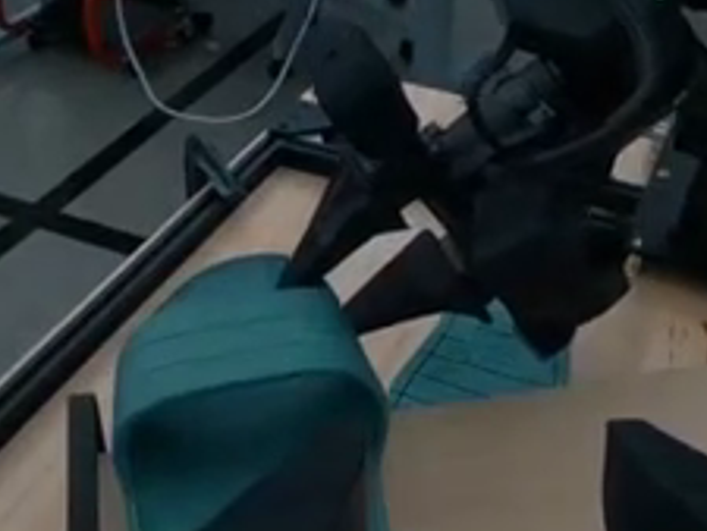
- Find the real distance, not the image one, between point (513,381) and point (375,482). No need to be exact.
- 20 cm
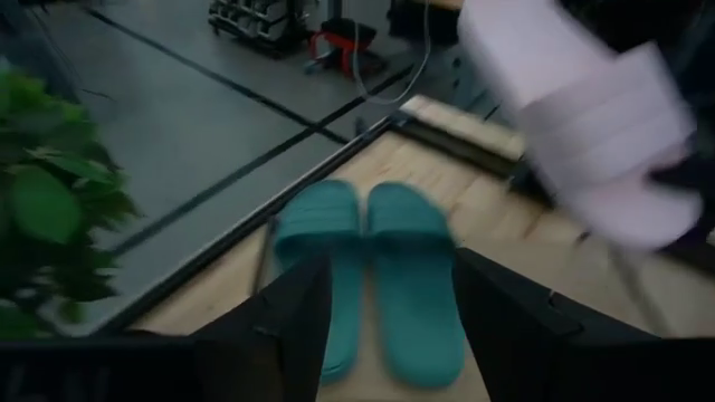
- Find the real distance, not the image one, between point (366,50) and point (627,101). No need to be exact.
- 312 cm
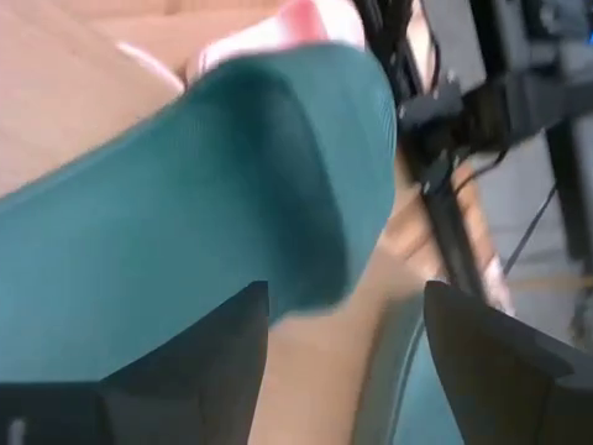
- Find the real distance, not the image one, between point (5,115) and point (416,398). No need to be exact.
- 22 cm
